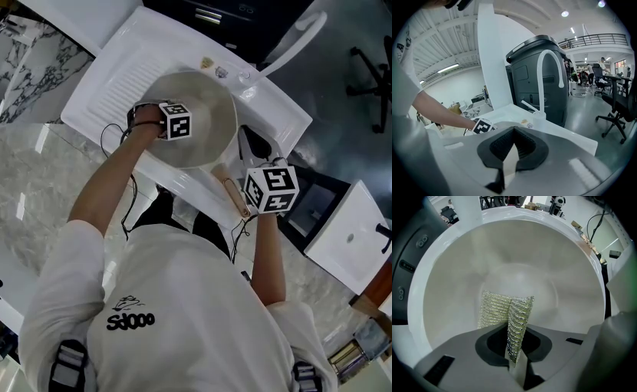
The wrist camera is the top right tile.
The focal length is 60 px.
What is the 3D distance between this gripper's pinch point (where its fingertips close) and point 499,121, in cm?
31.4

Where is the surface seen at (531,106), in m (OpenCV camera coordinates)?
(0.069, 0.037, 0.234)

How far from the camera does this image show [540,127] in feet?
0.70

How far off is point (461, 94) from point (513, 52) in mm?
3991

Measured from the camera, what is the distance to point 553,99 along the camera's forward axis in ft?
1.31

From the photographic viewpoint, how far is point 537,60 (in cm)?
37.8

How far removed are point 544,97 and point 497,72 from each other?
1.700 ft

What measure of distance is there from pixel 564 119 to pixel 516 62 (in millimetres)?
704

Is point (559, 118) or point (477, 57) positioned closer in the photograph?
point (559, 118)

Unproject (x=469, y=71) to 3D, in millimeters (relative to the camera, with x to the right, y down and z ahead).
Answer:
(-2777, -1638, 2806)

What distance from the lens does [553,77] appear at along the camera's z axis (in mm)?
353

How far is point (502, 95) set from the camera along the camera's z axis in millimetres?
643

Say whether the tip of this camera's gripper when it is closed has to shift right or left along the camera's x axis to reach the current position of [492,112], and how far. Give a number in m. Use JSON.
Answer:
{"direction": "left", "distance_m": 0.210}

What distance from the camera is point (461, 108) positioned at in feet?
8.50

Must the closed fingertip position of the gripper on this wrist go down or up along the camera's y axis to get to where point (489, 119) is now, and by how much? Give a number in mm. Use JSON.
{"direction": "down", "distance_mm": 129}

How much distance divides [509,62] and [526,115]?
1.941 feet

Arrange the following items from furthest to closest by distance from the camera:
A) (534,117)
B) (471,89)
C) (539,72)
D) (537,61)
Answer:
(471,89), (537,61), (534,117), (539,72)

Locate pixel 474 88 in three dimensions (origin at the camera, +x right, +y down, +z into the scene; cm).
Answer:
(-245.6, -58.4, 310.3)

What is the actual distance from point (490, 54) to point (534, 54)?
44.3 centimetres

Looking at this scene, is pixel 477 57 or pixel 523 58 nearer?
pixel 523 58

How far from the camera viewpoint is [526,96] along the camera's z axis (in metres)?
0.56

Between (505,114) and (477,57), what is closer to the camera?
(505,114)

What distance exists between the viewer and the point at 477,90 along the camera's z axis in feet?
10.44

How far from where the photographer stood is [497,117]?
47.1cm

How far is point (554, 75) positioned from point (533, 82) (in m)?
0.18

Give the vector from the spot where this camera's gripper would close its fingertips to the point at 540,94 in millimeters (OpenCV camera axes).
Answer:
(93, -64, 71)

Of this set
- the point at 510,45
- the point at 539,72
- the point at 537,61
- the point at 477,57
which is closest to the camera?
the point at 539,72
